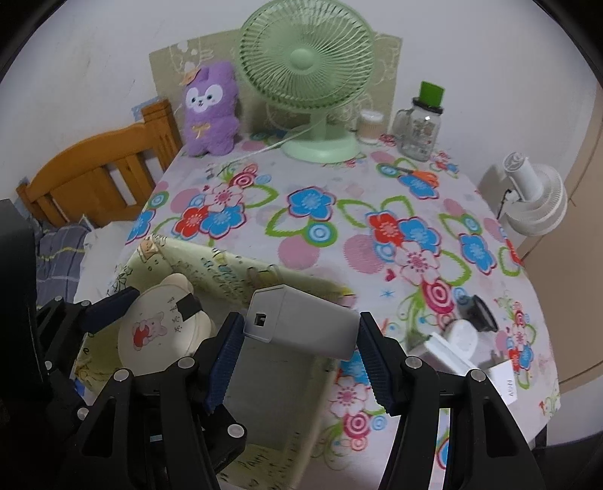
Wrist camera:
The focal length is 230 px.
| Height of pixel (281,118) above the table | 3.2cm |
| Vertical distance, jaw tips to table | 11.7cm |
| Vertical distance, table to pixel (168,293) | 11.3cm |
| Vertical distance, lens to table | 24.3cm |
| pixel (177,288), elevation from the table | 11.3cm |
